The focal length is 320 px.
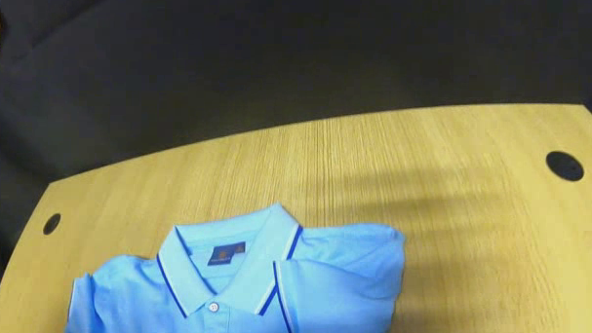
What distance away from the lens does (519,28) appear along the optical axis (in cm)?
24.8

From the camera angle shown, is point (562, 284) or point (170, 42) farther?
point (170, 42)

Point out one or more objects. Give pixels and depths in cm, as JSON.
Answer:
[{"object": "pale wooden tabletop", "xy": [512, 276], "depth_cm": 20.7}, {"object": "light blue polo shirt", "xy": [258, 315], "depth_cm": 23.8}]

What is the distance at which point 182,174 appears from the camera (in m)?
0.42

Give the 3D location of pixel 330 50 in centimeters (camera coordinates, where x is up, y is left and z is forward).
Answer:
(14.6, -3.6, 32.1)

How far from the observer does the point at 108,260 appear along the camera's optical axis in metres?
0.30

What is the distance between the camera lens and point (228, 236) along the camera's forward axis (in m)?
0.31

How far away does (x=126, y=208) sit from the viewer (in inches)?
15.78

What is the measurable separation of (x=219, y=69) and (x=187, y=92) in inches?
2.43

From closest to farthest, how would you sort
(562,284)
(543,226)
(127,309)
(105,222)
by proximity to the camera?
(562,284), (543,226), (127,309), (105,222)

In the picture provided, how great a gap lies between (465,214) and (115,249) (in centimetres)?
41.4

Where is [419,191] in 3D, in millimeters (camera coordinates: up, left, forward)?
(-26, -126, 301)

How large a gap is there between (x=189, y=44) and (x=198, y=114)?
125mm

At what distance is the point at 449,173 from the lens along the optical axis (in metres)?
0.31

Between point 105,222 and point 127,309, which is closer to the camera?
point 127,309

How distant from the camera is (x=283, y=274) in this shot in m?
0.26

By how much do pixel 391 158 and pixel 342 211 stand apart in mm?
96

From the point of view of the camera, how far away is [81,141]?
450 millimetres
